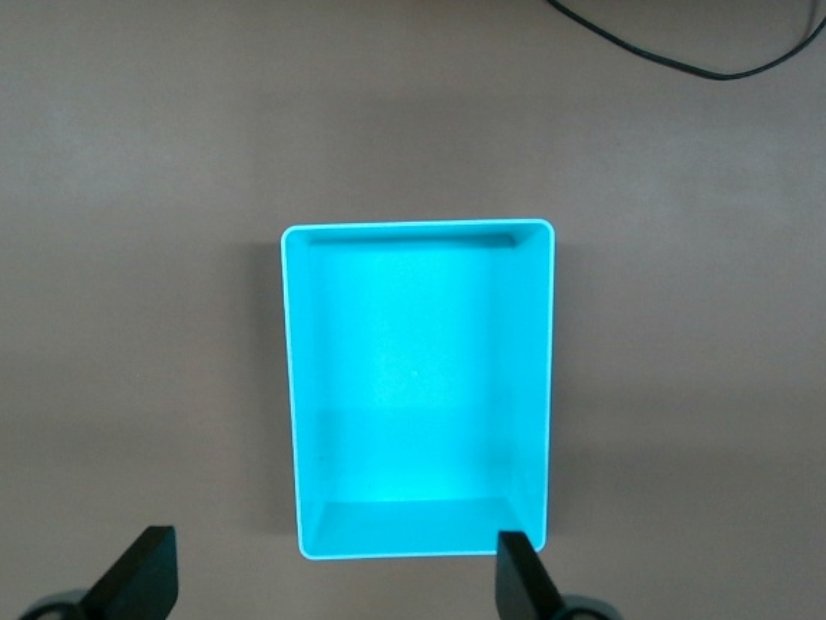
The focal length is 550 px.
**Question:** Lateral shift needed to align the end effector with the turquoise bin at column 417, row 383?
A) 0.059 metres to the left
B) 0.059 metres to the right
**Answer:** B

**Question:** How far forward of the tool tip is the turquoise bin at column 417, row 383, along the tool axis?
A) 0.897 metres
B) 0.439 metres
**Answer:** B

